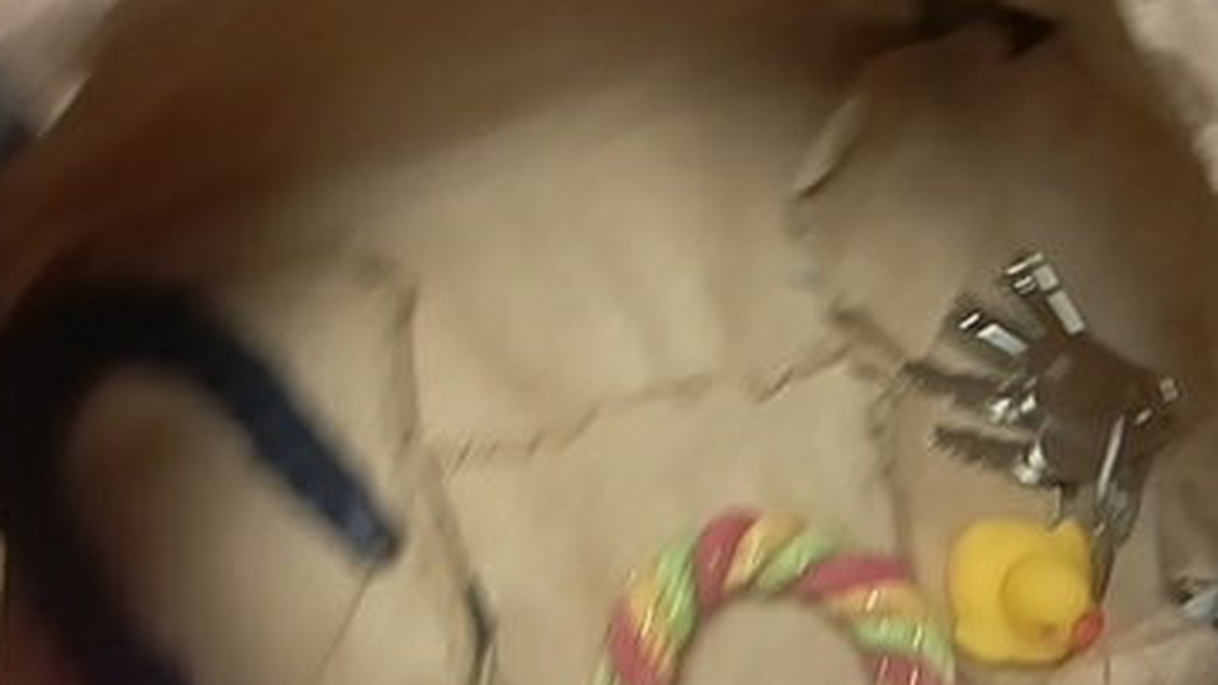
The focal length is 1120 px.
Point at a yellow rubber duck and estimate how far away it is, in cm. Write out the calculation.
Location: (1020, 575)
Edges: (1025, 521), (1025, 663)
Size in the image = 663 - 521 = 142 px
Actual size: about 3.1 cm
Depth = focal length * actual size / size in the image = 1120 * 3.1 / 142 = 24.5 cm
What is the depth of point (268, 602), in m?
0.256
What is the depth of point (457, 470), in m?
0.263
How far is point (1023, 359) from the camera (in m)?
0.261
